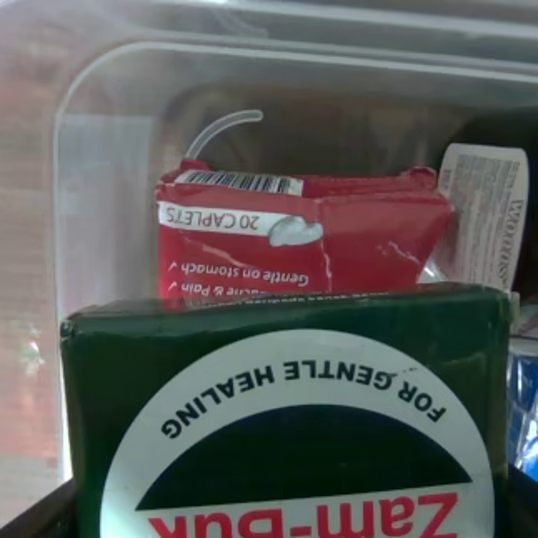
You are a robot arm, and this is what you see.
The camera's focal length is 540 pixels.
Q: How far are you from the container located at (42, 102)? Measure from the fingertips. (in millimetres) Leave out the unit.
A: 129
